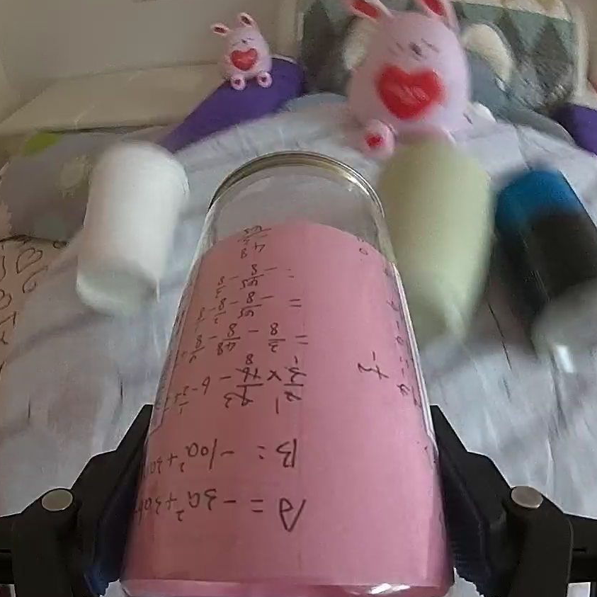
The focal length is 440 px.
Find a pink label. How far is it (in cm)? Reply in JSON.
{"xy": [290, 471], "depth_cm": 6.8}
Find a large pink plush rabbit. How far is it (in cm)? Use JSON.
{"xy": [408, 90], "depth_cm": 33.4}
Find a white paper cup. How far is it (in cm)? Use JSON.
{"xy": [137, 192], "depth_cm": 25.8}
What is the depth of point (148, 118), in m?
1.068
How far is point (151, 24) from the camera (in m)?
1.225
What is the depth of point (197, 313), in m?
0.098
